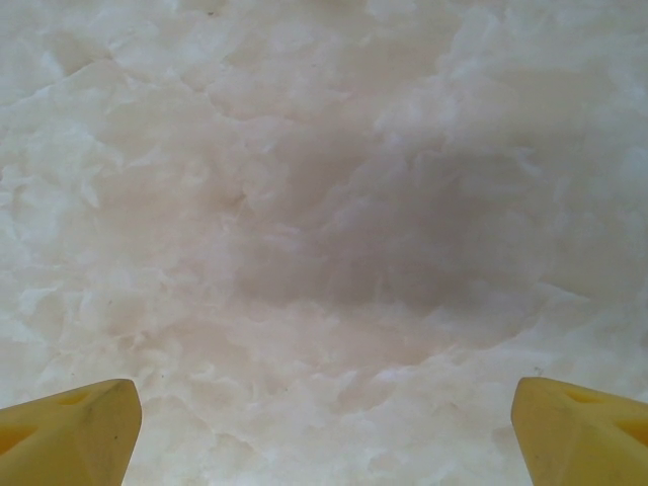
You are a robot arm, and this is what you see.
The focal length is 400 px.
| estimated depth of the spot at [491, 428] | 17.0 centimetres |
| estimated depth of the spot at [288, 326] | 19.2 centimetres |
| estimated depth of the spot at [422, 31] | 21.2 centimetres |
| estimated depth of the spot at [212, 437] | 18.7 centimetres |
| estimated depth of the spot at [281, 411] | 18.5 centimetres |
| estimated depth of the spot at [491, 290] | 18.1 centimetres |
